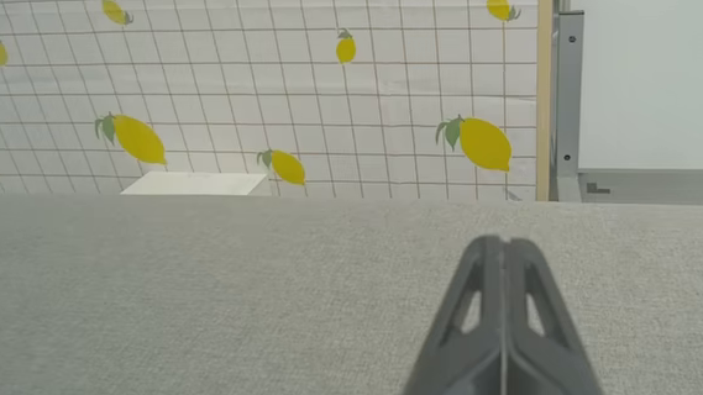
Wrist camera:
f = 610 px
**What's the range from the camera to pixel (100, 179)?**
119.7 centimetres

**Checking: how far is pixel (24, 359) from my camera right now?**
34.8 centimetres

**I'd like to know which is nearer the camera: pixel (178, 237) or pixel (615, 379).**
pixel (615, 379)

